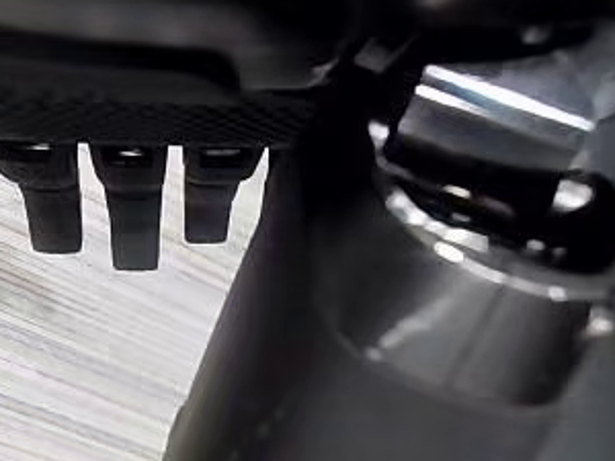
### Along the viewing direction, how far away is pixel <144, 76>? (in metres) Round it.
It's 0.06 m away.

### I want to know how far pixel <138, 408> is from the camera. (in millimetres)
Approximately 570 mm.

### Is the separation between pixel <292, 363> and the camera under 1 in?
No.

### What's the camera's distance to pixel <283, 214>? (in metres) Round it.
It's about 0.07 m away.

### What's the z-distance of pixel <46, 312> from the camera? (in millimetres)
About 536 mm from the camera.

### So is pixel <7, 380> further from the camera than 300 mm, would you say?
Yes.

